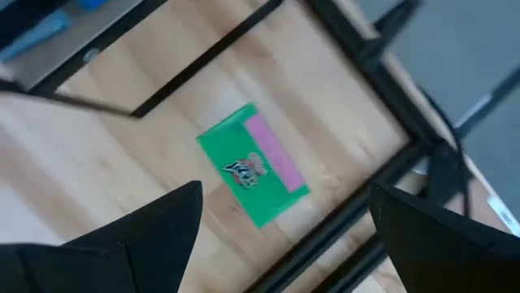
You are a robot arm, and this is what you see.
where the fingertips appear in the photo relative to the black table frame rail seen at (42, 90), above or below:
below
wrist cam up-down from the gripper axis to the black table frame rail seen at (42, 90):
up by 0.04 m
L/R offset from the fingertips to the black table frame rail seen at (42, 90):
left by 0.12 m
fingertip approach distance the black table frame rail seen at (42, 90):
0.04 m
